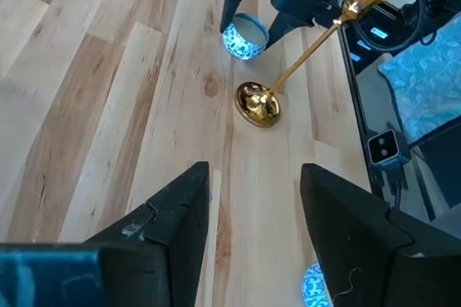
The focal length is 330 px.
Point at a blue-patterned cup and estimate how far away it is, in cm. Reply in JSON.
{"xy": [246, 36], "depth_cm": 44.4}
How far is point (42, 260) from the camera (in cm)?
3.5
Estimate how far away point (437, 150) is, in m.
2.228
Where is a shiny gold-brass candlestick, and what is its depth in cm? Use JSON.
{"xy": [257, 103], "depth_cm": 42.2}
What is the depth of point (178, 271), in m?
0.066
